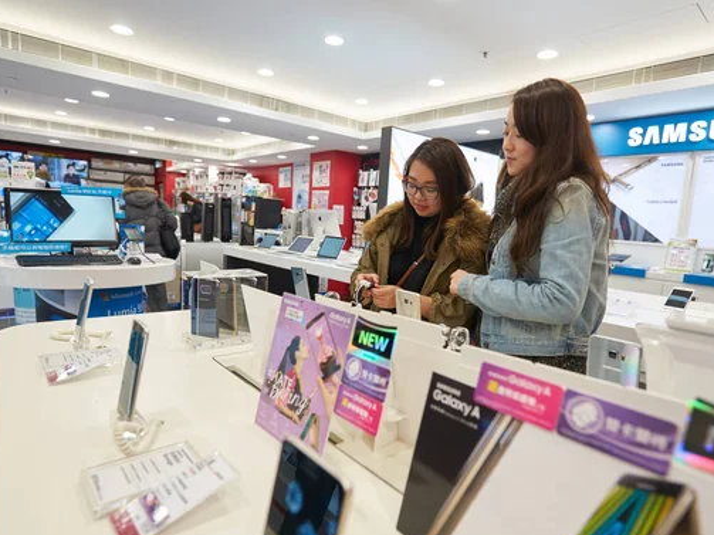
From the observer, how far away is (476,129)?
6479mm

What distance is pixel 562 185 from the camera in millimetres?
1053

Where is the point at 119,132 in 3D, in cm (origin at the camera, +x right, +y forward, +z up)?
(-585, 1031, 333)

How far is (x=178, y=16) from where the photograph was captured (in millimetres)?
4042

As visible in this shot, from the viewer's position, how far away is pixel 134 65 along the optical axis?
17.1ft

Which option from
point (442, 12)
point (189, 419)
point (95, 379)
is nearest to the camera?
point (189, 419)

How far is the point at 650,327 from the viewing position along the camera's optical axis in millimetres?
773

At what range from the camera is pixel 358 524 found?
0.68 m

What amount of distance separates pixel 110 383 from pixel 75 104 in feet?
27.9

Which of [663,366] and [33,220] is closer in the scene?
[663,366]

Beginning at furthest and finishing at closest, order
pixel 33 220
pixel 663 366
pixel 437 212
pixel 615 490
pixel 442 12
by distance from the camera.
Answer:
pixel 442 12 > pixel 33 220 > pixel 437 212 > pixel 663 366 > pixel 615 490

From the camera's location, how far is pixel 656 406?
47cm

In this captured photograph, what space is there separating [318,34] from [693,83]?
3.75m

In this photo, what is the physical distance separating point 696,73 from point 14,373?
5817 millimetres

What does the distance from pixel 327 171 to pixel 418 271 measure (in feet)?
27.1

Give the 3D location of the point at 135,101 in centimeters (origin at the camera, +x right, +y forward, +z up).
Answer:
(-311, 587, 233)

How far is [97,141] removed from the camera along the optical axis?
1010 cm

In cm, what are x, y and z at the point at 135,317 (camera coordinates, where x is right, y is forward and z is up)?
(-96, 182, -21)

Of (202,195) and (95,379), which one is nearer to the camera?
(95,379)

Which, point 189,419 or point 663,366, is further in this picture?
point 189,419

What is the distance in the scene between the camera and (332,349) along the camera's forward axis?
32.0 inches

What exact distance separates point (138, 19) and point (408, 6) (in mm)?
2666

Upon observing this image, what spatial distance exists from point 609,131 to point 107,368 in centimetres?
640
